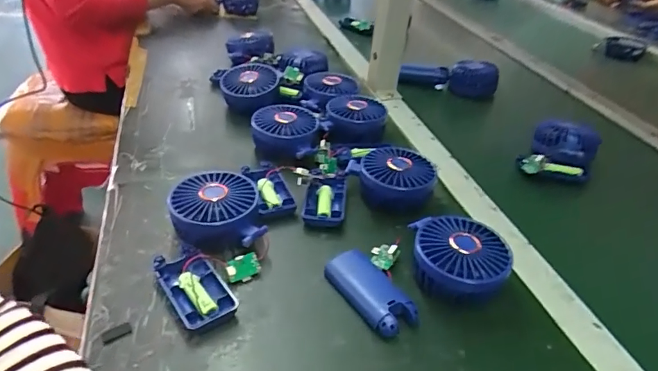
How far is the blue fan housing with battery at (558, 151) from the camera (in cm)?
64.2
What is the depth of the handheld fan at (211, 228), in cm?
44.2
